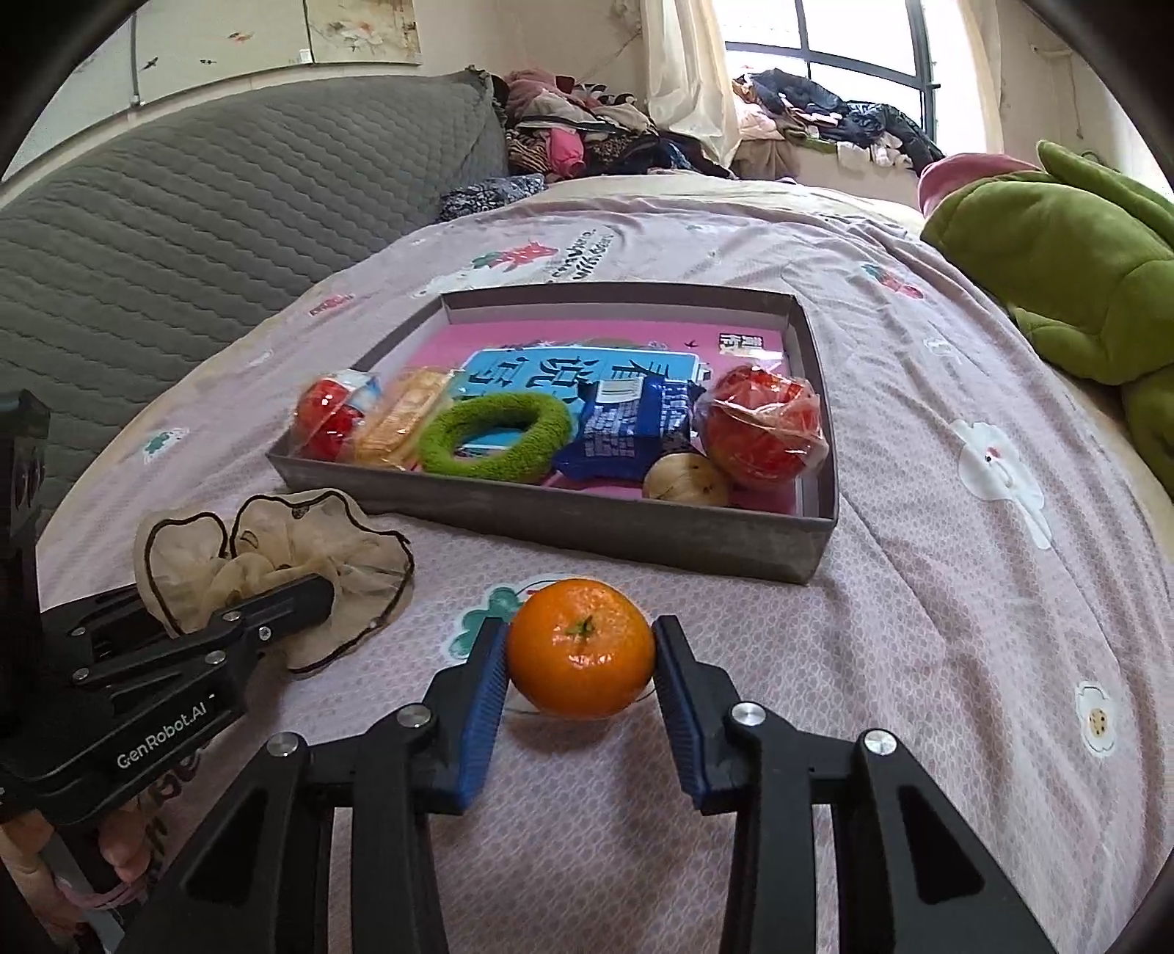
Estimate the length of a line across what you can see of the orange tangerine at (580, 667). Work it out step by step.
Physical size ≈ 3.6 cm
Endpoints: (580, 578), (580, 720)
Size in pixels = 720 - 578 = 142 px
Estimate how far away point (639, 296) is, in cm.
31.5
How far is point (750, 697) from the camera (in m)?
0.13
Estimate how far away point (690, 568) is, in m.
0.17
